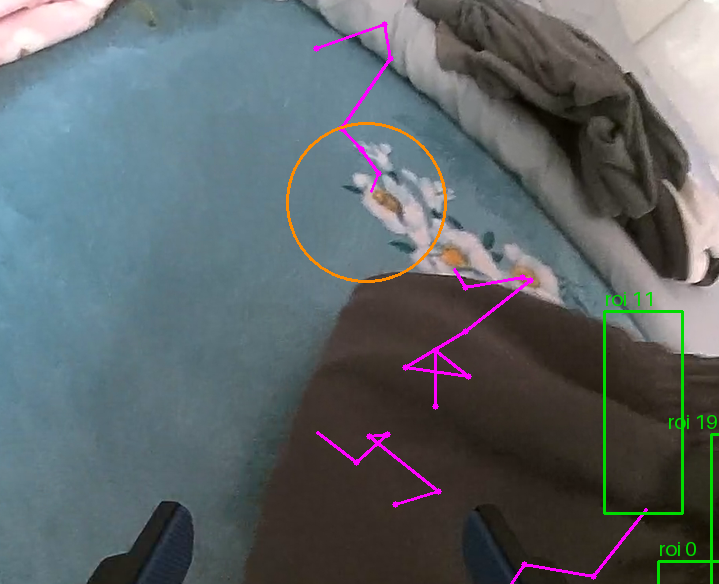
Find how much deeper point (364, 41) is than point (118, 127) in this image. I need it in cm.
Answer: Roughly 16.3 cm
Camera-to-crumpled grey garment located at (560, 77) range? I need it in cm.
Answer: Roughly 36.1 cm
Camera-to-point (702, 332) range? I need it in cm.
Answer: Roughly 46.6 cm
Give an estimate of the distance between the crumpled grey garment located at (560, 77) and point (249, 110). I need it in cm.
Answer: Roughly 25.5 cm
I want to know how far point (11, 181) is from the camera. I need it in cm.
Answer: Roughly 21.5 cm
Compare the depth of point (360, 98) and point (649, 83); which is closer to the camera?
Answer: Point (360, 98)
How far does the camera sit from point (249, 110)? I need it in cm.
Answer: Roughly 32.7 cm
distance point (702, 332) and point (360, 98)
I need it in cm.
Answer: Roughly 45.1 cm
